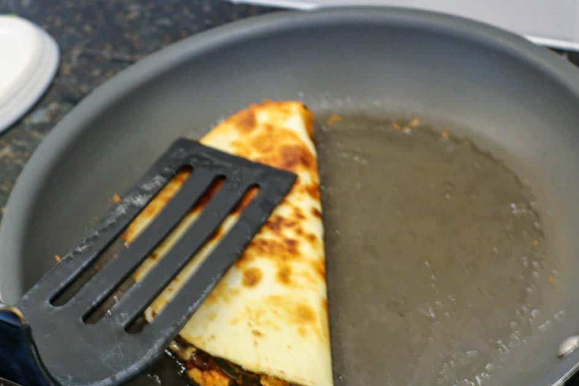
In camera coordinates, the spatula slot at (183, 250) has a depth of 20 inches.
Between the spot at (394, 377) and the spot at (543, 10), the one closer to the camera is the spot at (394, 377).
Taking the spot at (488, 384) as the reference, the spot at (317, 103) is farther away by 6 inches.
